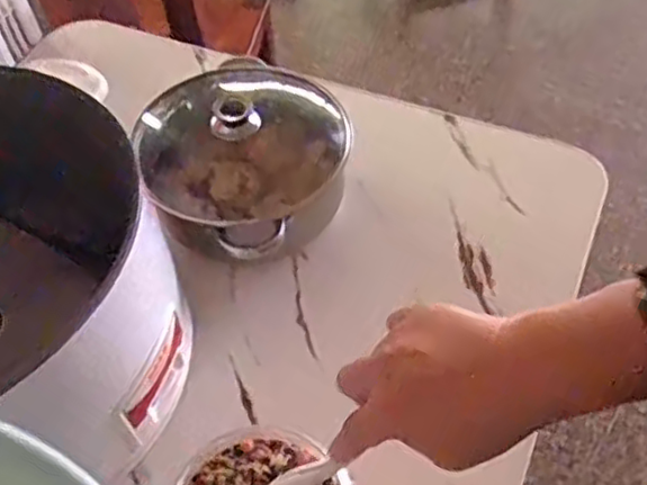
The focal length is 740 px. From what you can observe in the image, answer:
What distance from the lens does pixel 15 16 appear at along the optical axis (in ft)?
3.357

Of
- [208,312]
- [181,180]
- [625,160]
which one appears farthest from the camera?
[625,160]

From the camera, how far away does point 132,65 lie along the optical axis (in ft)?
3.473

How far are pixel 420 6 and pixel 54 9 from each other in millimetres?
1473

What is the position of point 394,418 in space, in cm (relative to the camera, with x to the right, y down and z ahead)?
(3.8, 9.4, 38.9)

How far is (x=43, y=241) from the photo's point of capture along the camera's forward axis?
0.699 m

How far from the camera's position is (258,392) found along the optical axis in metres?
0.717

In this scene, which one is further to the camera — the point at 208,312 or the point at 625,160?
the point at 625,160

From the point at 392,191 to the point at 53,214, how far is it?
14.92 inches

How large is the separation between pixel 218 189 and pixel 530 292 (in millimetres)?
353

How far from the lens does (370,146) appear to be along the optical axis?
2.961 ft

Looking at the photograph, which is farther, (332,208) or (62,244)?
(332,208)

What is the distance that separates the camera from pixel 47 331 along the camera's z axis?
0.697 metres

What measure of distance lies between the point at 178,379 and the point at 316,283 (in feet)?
0.623

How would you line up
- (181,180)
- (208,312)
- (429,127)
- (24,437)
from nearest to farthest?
(24,437) < (208,312) < (181,180) < (429,127)

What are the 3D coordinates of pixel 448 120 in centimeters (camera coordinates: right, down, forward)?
(16.0, -15.5, 93.8)

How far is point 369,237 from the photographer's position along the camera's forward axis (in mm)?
829

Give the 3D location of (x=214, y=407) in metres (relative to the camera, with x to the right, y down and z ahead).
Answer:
(-0.105, 0.159, 0.707)

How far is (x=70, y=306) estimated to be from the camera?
704mm

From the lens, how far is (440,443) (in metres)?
0.389

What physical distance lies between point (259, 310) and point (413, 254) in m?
0.184

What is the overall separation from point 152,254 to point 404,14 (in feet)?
6.252

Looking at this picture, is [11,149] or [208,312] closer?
[11,149]
